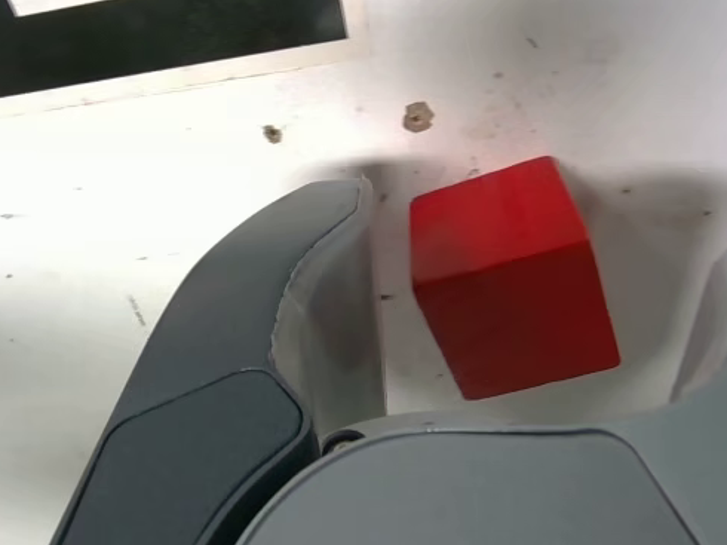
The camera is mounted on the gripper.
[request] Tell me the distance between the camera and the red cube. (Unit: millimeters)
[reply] I'd estimate 122 mm.
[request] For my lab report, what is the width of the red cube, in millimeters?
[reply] The red cube: about 37 mm.
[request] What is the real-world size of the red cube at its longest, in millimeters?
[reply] 54 mm.
